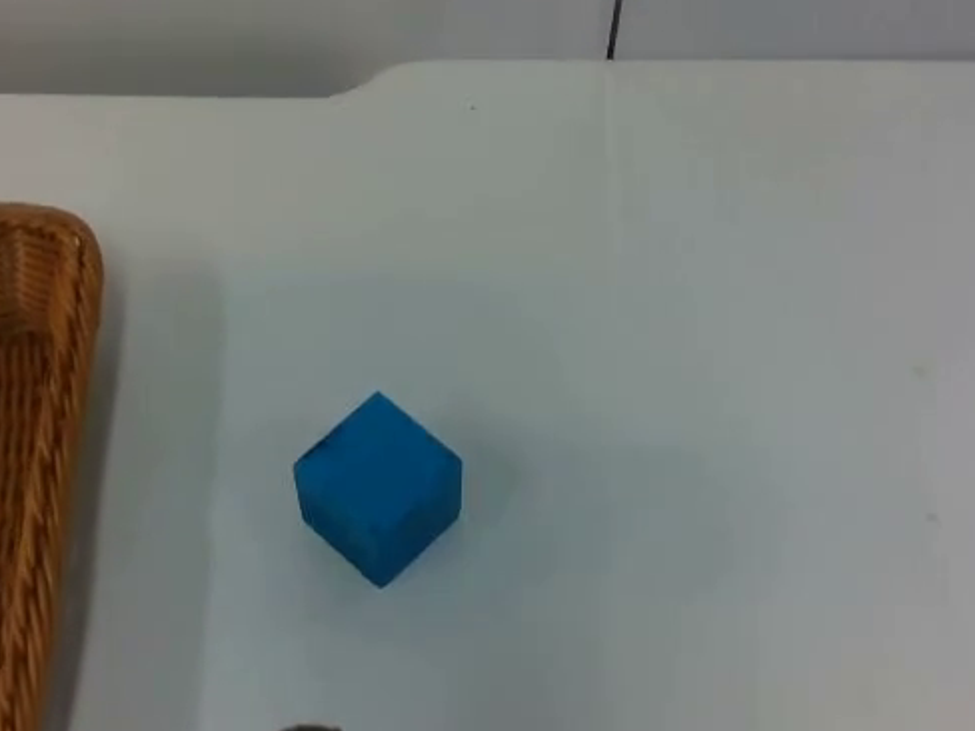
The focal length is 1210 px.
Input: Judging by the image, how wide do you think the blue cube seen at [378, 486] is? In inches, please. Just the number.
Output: 2.6
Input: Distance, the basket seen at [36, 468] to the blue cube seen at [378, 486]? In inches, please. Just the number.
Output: 5.2
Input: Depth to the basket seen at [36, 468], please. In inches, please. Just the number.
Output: 18.7
